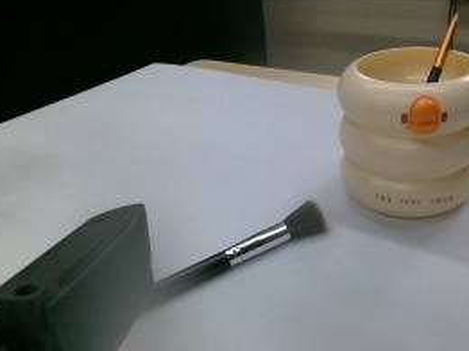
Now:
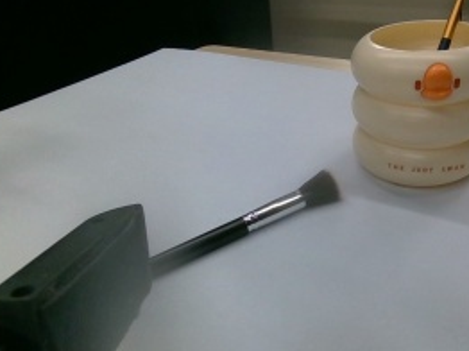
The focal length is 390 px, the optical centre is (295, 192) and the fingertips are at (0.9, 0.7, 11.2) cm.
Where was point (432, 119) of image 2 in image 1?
[419, 151]
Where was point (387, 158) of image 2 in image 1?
[375, 189]
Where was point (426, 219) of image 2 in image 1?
[415, 252]
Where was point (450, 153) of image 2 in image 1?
[438, 185]
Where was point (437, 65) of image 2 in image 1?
[424, 98]
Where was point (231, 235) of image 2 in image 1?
[215, 269]
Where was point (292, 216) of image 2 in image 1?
[276, 249]
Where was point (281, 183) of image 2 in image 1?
[267, 212]
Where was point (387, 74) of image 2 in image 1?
[374, 105]
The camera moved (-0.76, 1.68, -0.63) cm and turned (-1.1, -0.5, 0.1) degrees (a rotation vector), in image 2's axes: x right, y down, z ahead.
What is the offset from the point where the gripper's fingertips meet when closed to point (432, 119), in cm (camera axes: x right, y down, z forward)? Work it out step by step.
Match in image 1: (419, 151)
Lens distortion: small
With the camera's turn undone = (419, 151) rotated by (1.1, 0.5, -0.1) degrees = (423, 143)
Parallax in y = 143 - 119 = 24 px
Pixels from centre = 143 - 192 = -49 px
Depth = (focal length * move down - pixels from centre * move ahead) / parallax = (390 * 1.68 - (-49) * (-0.63)) / 24 = (655.2 - 30.87) / 24 = 624.33 / 24 = 26.0 cm
Right of the camera = (x - centre x) * depth / focal length = (432 - 295) * 26.0 / 390 = 9.1 cm
Down from the camera = (y - centre y) * depth / focal length = (119 - 192) * 26.0 / 390 = -4.9 cm
Offset = (right, down, depth) - fingertips = (9.1, -4.9, 26.0) - (0.9, 0.7, 11.2) = (8.2, -5.6, 14.8) cm
Would the fingertips close on that exact spot? no
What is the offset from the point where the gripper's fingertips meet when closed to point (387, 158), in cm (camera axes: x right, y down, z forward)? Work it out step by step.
Match in image 1: (375, 189)
Lens distortion: small
With the camera's turn undone = (375, 189) rotated by (1.1, 0.5, -0.1) degrees = (379, 181)
Parallax in y = 181 - 158 = 23 px
Pixels from centre = 181 - 192 = -11 px
Depth = (focal length * move down - pixels from centre * move ahead) / parallax = (390 * 1.68 - (-11) * (-0.63)) / 23 = (655.2 - 6.93) / 23 = 648.27 / 23 = 28.2 cm
Right of the camera = (x - centre x) * depth / focal length = (387 - 295) * 28.2 / 390 = 6.7 cm
Down from the camera = (y - centre y) * depth / focal length = (158 - 192) * 28.2 / 390 = -2.5 cm
Offset = (right, down, depth) - fingertips = (6.7, -2.5, 28.2) - (0.9, 0.7, 11.2) = (5.8, -3.2, 17.0) cm
Would the fingertips close on that exact spot? no
